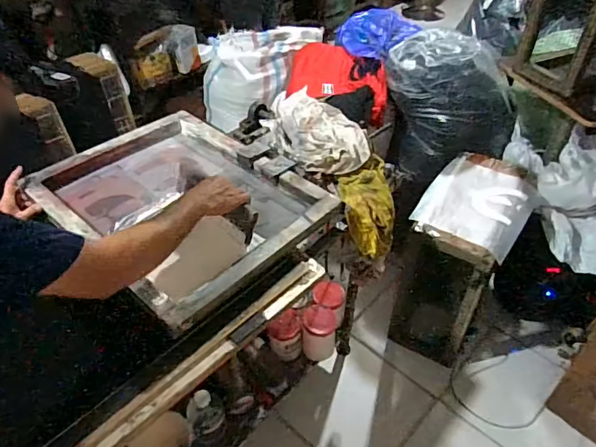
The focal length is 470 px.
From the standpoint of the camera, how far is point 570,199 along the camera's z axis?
156.0 centimetres

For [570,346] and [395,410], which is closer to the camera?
[395,410]

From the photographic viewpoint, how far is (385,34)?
2033mm

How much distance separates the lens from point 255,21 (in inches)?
107.02

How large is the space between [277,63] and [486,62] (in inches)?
36.06

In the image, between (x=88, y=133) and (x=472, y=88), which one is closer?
(x=472, y=88)

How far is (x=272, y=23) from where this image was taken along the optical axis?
2684mm

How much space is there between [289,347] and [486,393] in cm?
70.2

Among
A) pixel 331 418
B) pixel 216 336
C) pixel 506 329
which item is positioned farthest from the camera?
pixel 506 329

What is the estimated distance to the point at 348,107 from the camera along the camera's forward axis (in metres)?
1.64

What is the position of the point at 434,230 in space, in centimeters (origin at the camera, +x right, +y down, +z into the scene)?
(40.4, 2.0, 138.2)

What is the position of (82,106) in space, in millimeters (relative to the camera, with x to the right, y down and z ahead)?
(-1009, -548, 2192)

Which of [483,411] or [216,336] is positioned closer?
[216,336]

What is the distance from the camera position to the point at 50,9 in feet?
7.47

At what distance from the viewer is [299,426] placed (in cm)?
142.9

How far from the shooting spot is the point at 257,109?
4.713 ft

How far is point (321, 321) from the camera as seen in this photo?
146.4 centimetres

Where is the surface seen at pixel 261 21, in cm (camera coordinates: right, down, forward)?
(-21.0, -117.4, 272.4)

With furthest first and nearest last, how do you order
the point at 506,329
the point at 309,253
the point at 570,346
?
1. the point at 506,329
2. the point at 570,346
3. the point at 309,253

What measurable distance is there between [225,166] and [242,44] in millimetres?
1270

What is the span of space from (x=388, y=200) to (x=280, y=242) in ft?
1.20

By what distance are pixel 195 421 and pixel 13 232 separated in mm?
677

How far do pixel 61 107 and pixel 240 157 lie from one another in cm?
134.7
